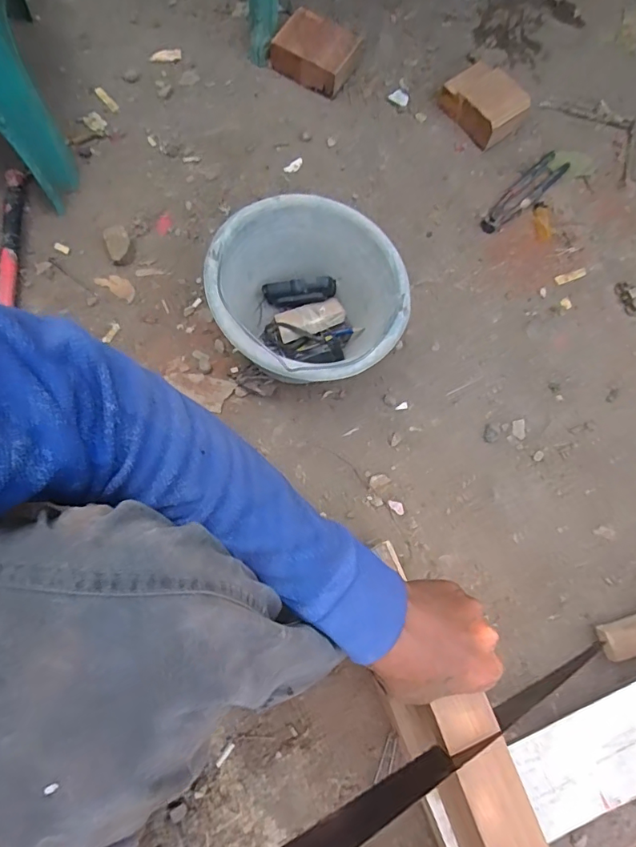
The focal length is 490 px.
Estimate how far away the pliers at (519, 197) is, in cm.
86.7
